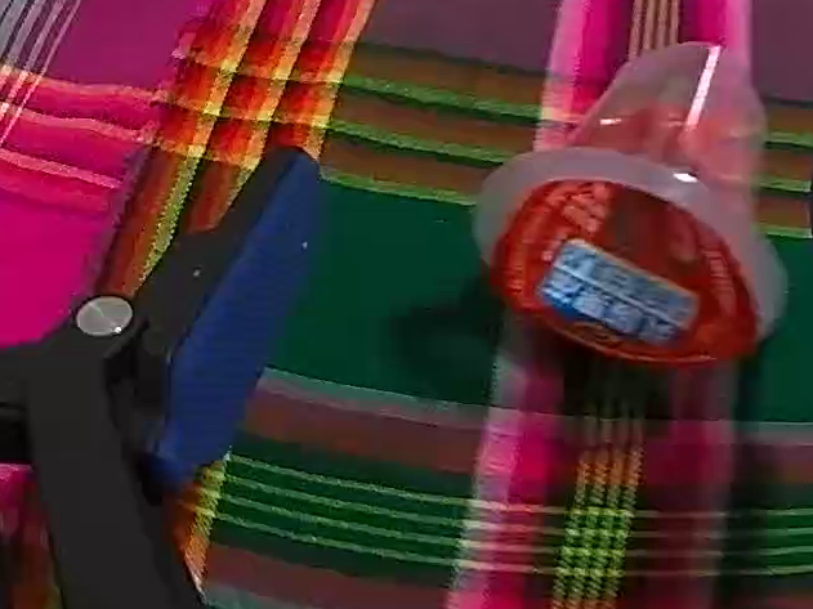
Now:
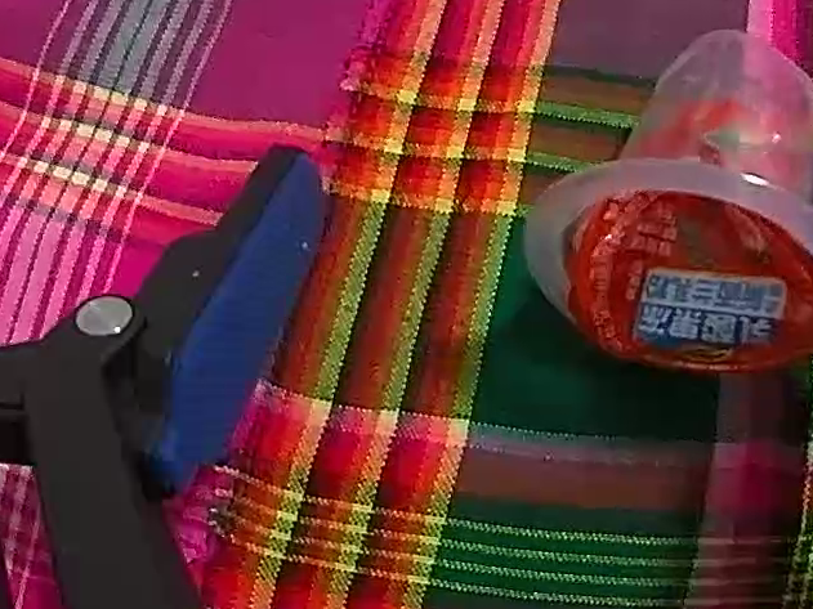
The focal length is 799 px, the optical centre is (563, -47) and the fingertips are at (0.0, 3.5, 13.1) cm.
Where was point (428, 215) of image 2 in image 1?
[236, 171]
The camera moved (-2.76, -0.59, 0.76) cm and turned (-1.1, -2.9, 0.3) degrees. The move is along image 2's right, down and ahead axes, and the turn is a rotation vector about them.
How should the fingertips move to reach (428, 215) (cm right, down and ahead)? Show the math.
In image 1: (236, 171)
Lens distortion: too large to triangulate
Depth ≈ 12.0 cm
Right of the camera ≈ -2.1 cm
Down from the camera ≈ 4.1 cm
Offset = (right, down, depth) - fingertips = (-2.1, 4.1, 12.0) - (0.0, 3.5, 13.1) = (-2.1, 0.6, -1.1) cm
Would the fingertips close on that exact spot? maybe
